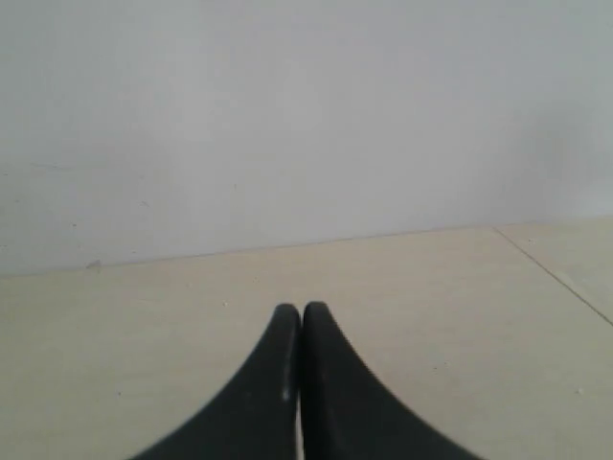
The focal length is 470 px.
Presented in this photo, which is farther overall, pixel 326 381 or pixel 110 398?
pixel 110 398

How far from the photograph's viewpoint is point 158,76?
0.586 meters

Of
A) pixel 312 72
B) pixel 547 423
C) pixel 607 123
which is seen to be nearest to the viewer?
pixel 547 423

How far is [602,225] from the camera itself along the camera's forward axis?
718 millimetres

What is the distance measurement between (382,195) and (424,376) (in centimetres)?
31.1

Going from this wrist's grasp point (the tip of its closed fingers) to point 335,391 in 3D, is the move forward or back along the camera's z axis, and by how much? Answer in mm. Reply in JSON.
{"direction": "back", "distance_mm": 42}

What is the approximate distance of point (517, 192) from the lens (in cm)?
71.5

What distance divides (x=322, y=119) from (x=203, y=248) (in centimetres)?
25.5

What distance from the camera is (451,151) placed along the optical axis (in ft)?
2.214

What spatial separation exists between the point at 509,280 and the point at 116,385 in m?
0.457

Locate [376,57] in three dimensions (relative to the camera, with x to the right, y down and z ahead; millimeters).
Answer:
(91, -194, 604)

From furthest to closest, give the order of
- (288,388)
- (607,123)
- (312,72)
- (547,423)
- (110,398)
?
1. (607,123)
2. (312,72)
3. (110,398)
4. (547,423)
5. (288,388)

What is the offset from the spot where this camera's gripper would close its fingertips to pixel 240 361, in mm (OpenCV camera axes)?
(-63, 118, 349)

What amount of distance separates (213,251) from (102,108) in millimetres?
244

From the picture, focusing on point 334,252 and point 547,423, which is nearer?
point 547,423

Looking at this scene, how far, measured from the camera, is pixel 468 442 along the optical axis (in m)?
0.366

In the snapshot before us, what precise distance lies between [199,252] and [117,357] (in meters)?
0.229

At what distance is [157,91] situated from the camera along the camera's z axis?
1.950ft

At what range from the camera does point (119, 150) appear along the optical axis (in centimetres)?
62.4

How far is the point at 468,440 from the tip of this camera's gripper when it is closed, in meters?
0.314

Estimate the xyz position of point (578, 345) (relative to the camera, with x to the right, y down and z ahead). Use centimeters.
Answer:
(26.6, 13.2, 46.5)

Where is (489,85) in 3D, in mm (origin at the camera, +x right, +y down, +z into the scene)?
(248, -167, 638)

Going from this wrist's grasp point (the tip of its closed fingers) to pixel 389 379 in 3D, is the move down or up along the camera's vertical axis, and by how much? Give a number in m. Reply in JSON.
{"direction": "down", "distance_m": 0.123}

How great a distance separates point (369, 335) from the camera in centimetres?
49.6

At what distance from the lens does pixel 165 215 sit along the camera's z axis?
0.666 m

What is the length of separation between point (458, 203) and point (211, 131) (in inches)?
14.86

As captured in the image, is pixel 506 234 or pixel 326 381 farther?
pixel 506 234
